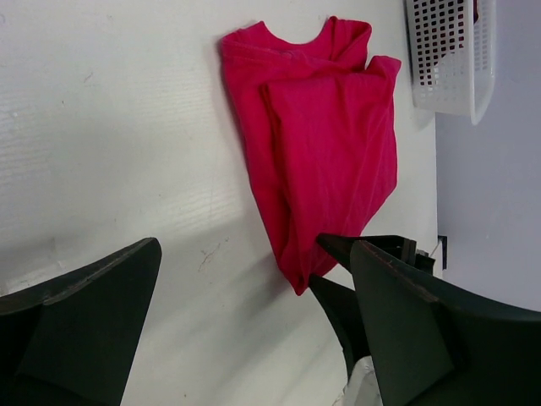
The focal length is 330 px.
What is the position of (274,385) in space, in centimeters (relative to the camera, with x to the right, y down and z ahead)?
(0.8, 18.2, 33.7)

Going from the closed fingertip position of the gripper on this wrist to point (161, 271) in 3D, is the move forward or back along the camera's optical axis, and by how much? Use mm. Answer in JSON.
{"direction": "forward", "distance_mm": 78}

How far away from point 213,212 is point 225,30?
0.144 meters

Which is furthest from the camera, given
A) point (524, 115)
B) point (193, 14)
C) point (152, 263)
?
point (524, 115)

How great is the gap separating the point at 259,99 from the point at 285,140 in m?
0.039

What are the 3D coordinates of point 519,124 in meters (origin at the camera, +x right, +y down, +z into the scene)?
(0.545, -0.180, 0.704)

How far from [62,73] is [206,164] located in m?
0.108

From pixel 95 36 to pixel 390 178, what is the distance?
1.277 ft

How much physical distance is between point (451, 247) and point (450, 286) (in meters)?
0.910

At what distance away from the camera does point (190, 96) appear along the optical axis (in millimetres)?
238

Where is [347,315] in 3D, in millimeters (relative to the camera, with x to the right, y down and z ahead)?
(69, 91, 281)

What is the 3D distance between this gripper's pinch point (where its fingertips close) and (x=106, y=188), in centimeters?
10.5

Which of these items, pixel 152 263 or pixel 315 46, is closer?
pixel 152 263

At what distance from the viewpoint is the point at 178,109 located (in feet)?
0.757

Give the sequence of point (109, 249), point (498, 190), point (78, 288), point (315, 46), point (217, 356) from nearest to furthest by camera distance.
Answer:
1. point (78, 288)
2. point (109, 249)
3. point (217, 356)
4. point (315, 46)
5. point (498, 190)

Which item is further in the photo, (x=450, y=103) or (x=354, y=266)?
(x=450, y=103)

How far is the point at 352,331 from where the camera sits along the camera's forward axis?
26.5cm

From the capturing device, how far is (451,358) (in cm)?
7.0

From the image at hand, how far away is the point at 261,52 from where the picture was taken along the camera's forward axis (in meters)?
0.257

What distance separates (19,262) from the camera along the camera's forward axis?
0.165 meters

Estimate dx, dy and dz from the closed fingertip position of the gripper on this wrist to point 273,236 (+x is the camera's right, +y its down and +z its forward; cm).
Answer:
(1.2, 1.0, 16.6)

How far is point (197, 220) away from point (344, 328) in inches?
5.80

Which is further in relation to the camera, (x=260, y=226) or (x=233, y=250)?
(x=260, y=226)

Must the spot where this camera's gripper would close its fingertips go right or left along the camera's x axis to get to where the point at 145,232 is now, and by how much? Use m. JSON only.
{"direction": "left", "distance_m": 0.074}

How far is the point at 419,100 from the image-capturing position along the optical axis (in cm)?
61.1

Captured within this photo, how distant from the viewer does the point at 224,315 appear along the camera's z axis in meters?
0.277

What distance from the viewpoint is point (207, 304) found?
261mm
